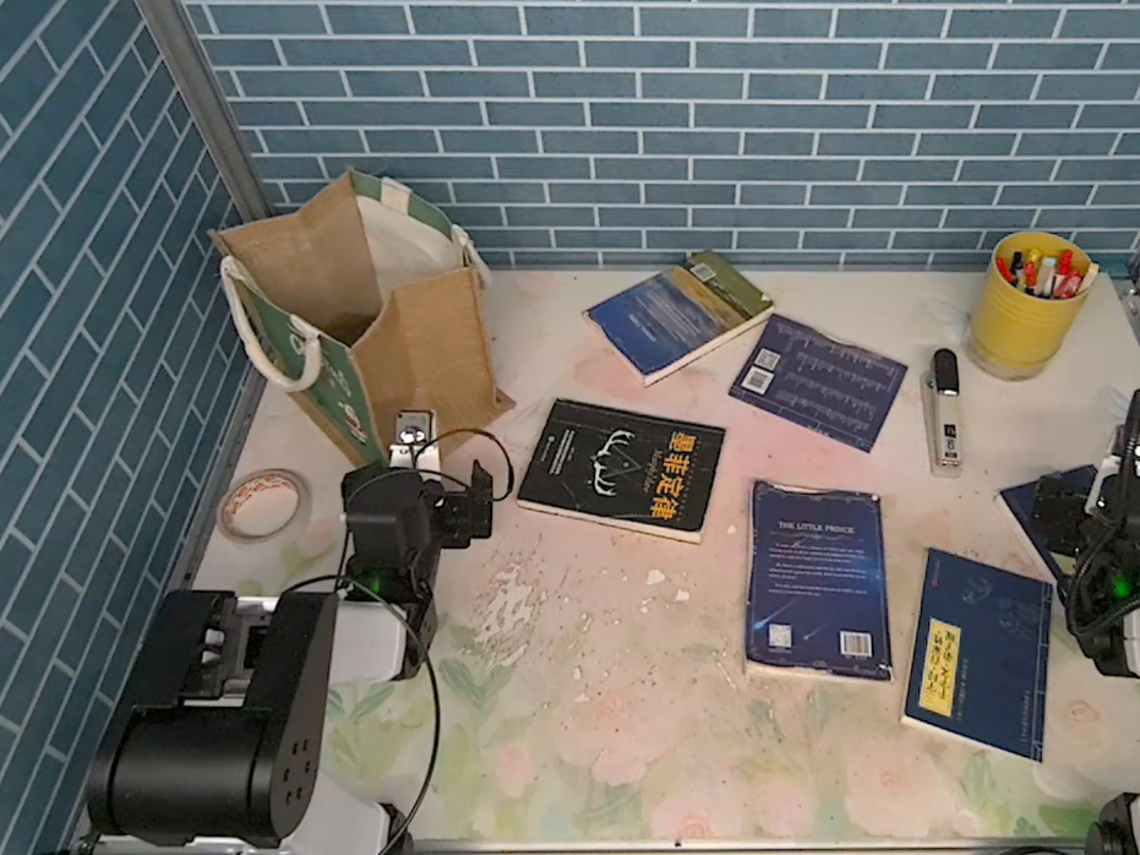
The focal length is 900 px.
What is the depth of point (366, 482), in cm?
75.7
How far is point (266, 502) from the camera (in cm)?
99.6
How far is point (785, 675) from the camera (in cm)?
87.7
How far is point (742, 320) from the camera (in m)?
1.163
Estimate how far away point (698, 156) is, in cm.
113.6
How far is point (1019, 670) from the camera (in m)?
0.878
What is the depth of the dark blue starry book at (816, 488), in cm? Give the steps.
Actual span ≈ 14.1 cm
Edge pixels: (753, 482), (879, 495)
Span in the image = sqrt((879 - 753)^2 + (495 - 482)^2) = 127 px
Depth = focal length * actual span / span in the image = 900 * 14.1 / 127 = 99.9 cm
